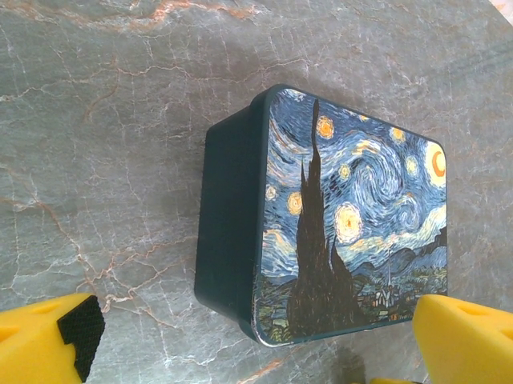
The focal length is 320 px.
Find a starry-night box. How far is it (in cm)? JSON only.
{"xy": [323, 236], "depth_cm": 16.6}
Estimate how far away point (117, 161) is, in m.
0.183
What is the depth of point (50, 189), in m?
0.164
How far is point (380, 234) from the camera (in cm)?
19.2
